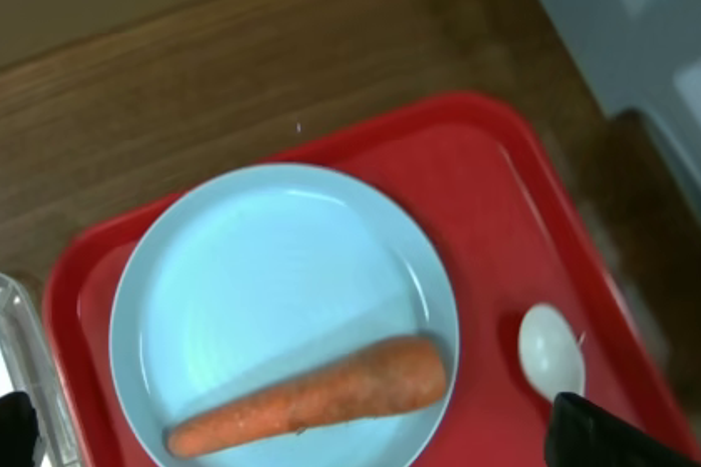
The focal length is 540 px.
Looking down the gripper's axis, the fingertips are behind the red tray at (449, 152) by 24.5cm.
Looking down the gripper's axis, the fingertips are behind the carrot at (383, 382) by 13.3cm.
Looking down the gripper's axis, the fingertips are behind the plate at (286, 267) by 19.9cm.
